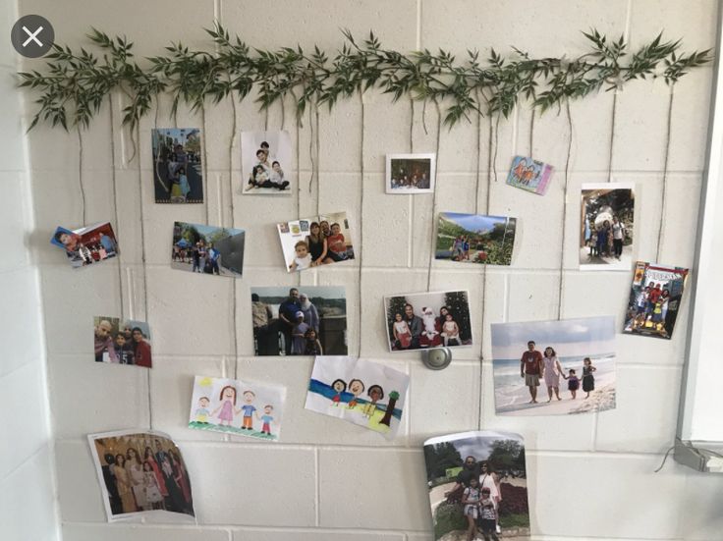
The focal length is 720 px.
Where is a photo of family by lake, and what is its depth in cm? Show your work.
Location: (554, 366)
Edge pixels: (493, 372), (614, 360)
Apparent size = √((614 - 493)² + (372 - 360)²) = 122 px
True size ≈ 25.4 cm
Depth = focal length · true size / apparent size = 720 · 25.4 / 122 = 149.9 cm
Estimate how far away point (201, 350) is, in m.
1.544
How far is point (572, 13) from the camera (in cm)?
141.2
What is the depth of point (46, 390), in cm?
157.7
